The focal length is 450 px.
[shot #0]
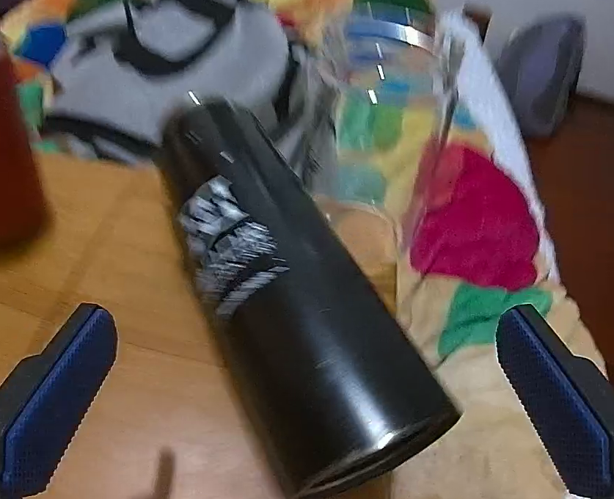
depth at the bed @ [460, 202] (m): 0.408
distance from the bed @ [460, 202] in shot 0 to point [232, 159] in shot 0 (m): 0.282
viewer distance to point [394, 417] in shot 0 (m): 0.121
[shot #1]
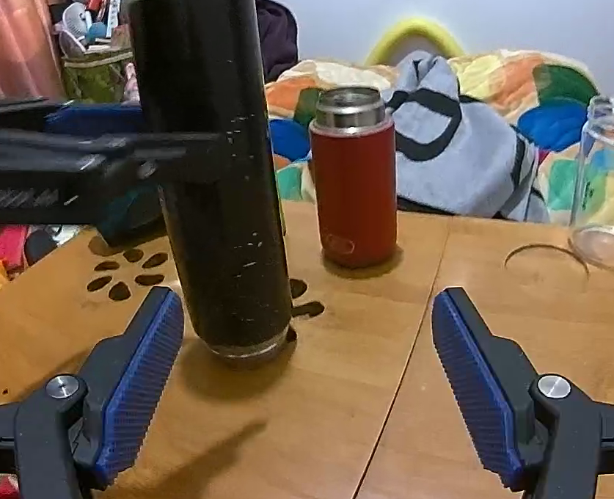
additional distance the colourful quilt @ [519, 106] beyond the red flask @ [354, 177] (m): 0.486
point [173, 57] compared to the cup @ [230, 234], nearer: point [173, 57]
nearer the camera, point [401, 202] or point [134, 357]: point [134, 357]
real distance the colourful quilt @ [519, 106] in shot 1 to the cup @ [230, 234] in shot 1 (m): 0.776
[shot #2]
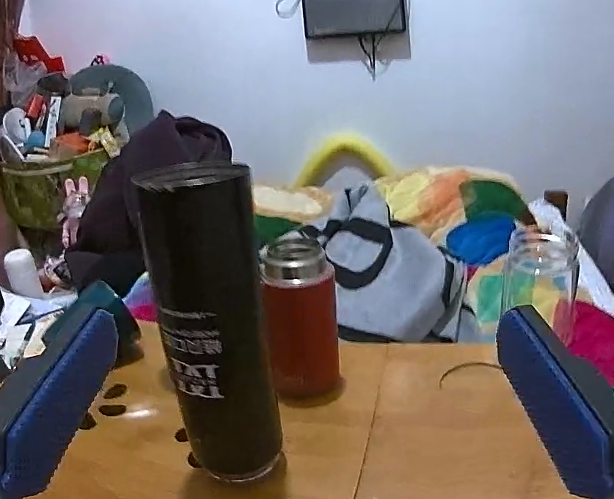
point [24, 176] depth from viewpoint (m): 1.694
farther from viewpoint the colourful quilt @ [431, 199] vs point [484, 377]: colourful quilt @ [431, 199]
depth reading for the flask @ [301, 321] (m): 0.344
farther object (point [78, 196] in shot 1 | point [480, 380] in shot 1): point [78, 196] in shot 1
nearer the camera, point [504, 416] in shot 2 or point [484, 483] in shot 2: point [484, 483] in shot 2
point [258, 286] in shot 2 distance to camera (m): 0.244
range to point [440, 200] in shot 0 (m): 0.411
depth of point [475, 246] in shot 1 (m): 0.348
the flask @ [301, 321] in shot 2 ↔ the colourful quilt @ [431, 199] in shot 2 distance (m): 0.728
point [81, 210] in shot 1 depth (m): 0.115
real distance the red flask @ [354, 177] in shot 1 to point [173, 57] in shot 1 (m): 0.157
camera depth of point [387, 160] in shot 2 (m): 1.811
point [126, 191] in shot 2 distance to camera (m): 1.058
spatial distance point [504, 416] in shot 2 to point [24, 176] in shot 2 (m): 1.996
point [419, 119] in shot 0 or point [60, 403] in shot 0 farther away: point [419, 119] in shot 0
